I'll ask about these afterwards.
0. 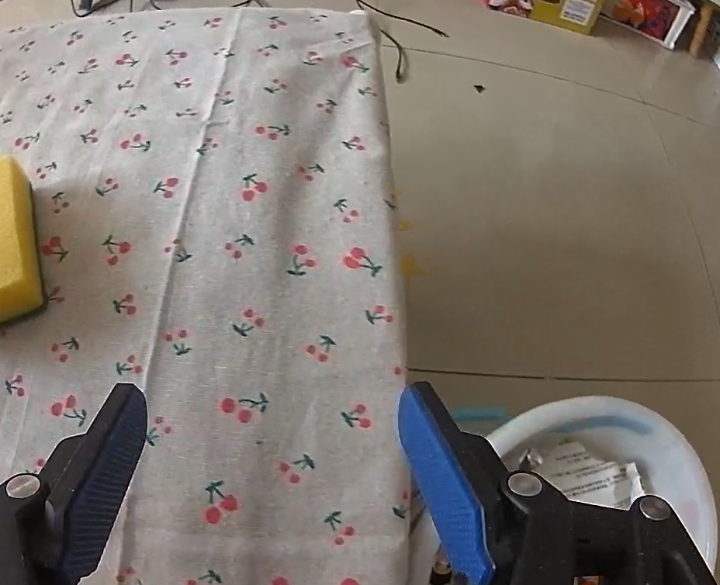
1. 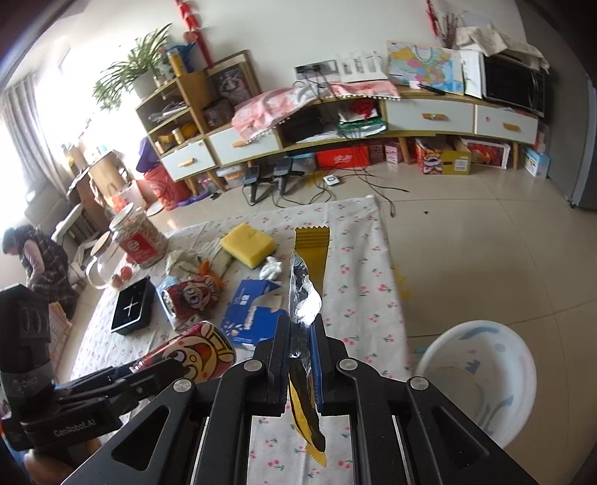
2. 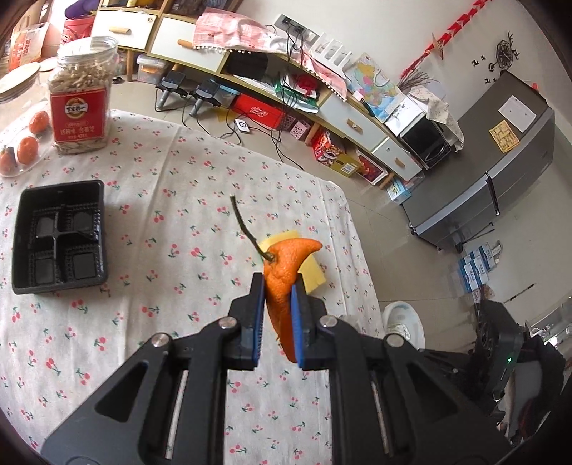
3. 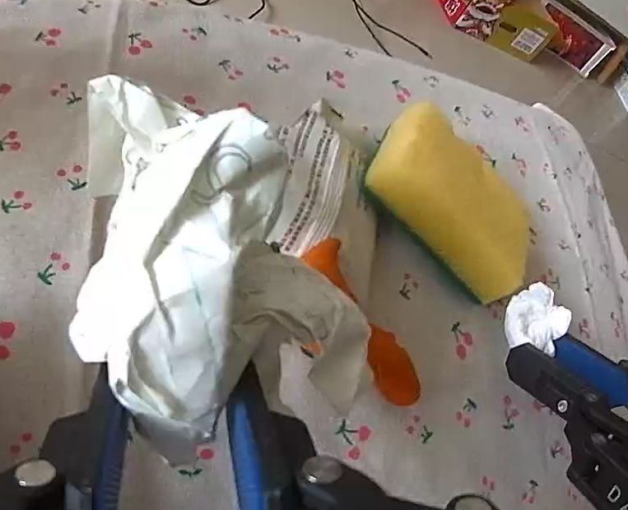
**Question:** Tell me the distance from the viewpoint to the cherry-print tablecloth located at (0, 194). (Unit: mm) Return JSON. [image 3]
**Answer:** {"answer_mm": 161}

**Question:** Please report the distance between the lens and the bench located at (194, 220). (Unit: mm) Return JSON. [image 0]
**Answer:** {"answer_mm": 218}

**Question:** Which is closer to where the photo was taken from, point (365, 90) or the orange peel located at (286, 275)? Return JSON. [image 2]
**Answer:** {"answer": "orange peel located at (286, 275)"}

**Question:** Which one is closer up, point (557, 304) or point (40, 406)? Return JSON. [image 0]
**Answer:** {"answer": "point (40, 406)"}

